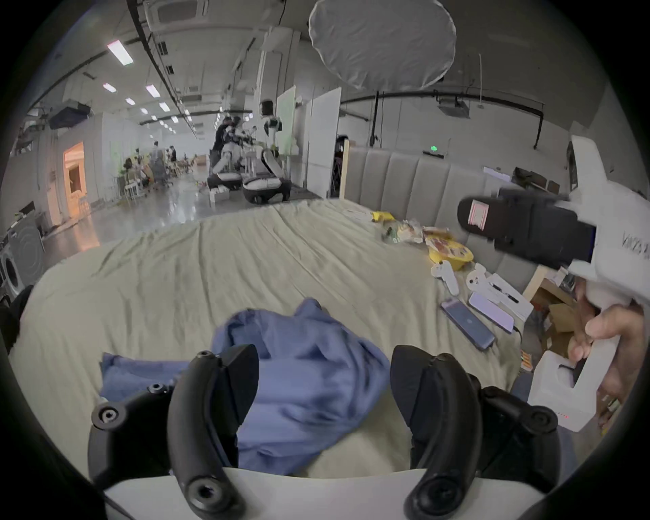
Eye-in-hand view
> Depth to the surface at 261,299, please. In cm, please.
38.4
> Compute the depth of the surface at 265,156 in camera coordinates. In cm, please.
240.4
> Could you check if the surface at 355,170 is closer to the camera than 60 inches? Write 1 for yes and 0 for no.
1
